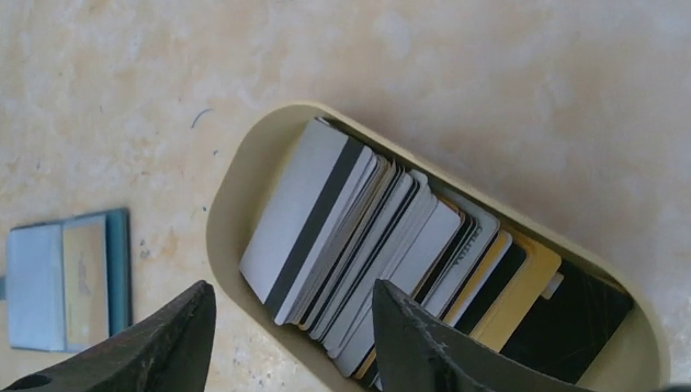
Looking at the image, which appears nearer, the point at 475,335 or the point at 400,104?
the point at 475,335

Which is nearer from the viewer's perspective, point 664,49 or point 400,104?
point 664,49

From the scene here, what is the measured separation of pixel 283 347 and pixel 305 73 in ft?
0.48

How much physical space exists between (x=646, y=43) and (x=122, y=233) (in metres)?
0.31

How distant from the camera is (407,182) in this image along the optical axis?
0.20 metres

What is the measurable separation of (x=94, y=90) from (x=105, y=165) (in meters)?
0.06

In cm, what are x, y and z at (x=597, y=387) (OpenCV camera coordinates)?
(9.1, 7.0, 17.6)

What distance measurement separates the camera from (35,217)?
0.38 m

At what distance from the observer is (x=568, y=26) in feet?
0.67

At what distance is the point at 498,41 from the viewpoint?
0.715ft

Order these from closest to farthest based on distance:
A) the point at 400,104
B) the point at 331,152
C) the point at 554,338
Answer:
1. the point at 554,338
2. the point at 331,152
3. the point at 400,104

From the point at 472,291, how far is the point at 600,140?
7.9 centimetres

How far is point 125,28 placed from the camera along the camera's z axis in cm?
33.9

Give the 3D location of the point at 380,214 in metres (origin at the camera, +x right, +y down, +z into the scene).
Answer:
(0.014, 0.008, 0.200)

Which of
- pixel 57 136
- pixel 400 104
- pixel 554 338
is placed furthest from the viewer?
pixel 57 136

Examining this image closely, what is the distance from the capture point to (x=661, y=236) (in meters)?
0.18

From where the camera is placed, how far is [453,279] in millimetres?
189

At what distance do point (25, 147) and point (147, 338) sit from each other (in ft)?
1.28

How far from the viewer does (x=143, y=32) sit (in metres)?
0.33

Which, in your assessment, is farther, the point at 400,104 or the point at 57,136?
the point at 57,136

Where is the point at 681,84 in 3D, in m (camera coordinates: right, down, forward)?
(0.123, -0.041, 0.186)

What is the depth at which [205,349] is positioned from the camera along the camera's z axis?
0.13 meters

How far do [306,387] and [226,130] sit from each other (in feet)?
0.51
